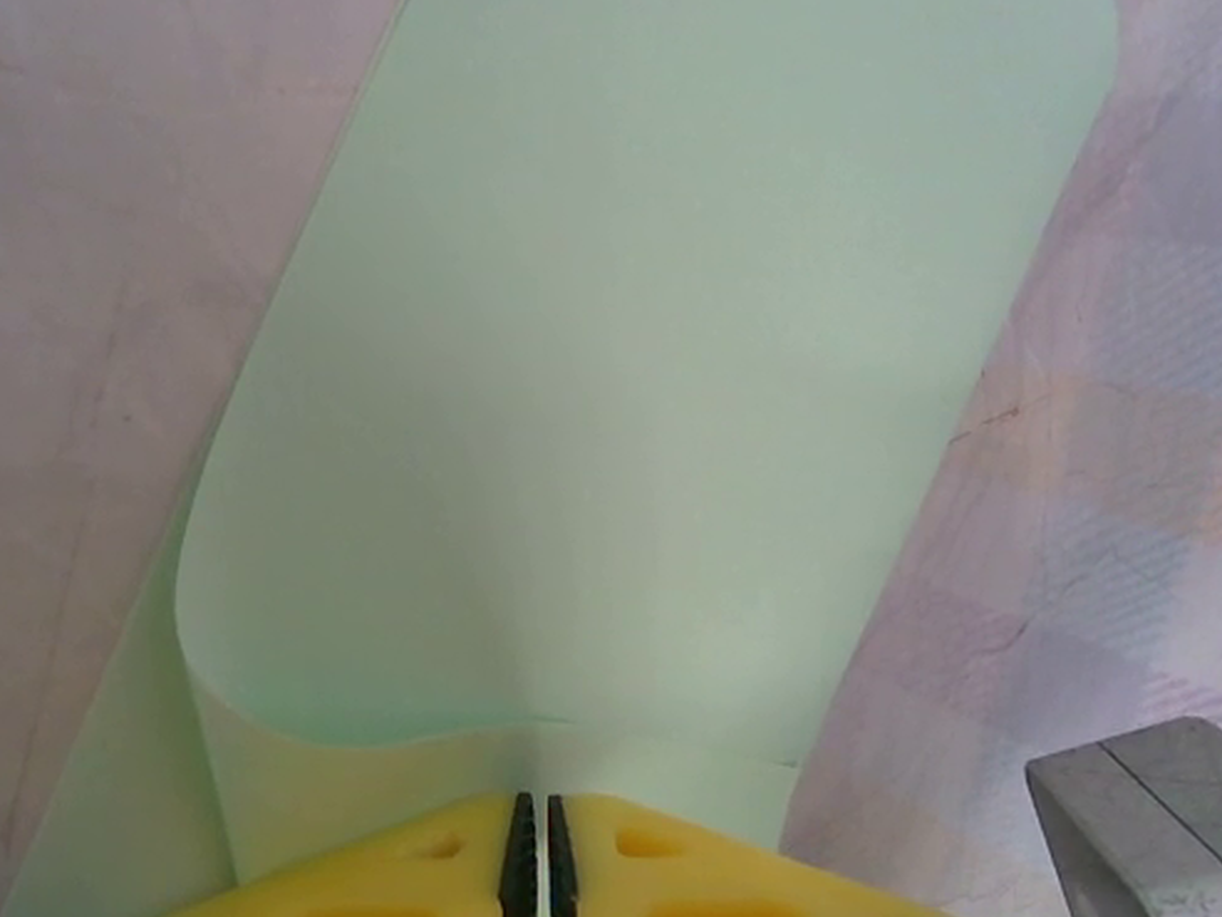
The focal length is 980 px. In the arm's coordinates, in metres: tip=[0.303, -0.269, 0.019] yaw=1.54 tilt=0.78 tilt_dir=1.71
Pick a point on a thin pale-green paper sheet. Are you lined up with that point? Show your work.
Thin pale-green paper sheet: at (660, 258)
Going straight down, the gripper lands at: (521, 831)
Gap right in the picture ≈ 0.014 m
Gap up in the picture ≈ 0.053 m
Picture right, in the arm's axes = (cos(yaw), sin(yaw)) = (cos(1.54), sin(1.54)) = (0.031, 1.000)
Picture up, in the arm's axes = (-sin(yaw), cos(yaw)) = (-1.000, 0.031)
Move = gap right * picture right + gap up * picture up = 0.014 * (0.031, 1.000) + 0.053 * (-1.000, 0.031) = (-0.053, 0.016) m
Goal = tip + move = (0.303, -0.269) + (-0.053, 0.016) = (0.250, -0.253) m
Distance to move = sqrt((-0.053)^2 + 0.016^2) = 0.055 m
Lined up (within 0.02 m)? 0.055 >= 0.02, so no
